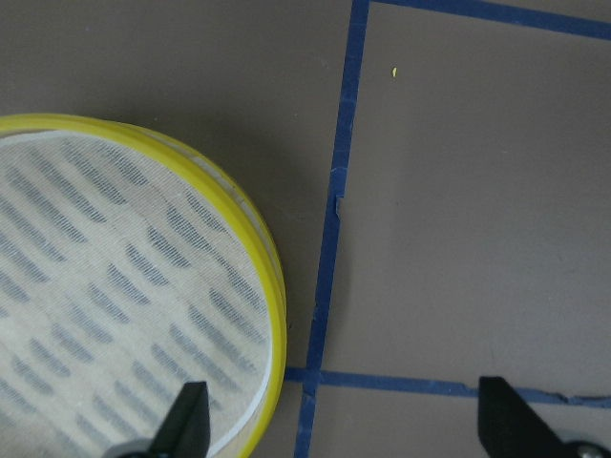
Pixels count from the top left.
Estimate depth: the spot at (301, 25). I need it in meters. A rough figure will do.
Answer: About 0.25 m
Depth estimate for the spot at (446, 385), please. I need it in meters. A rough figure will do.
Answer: About 0.30 m
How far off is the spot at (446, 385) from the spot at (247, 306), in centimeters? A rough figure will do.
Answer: About 15 cm
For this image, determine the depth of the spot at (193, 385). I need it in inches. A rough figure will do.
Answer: About 6 in
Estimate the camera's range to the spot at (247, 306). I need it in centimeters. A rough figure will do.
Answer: About 25 cm
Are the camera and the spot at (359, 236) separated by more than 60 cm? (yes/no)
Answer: No
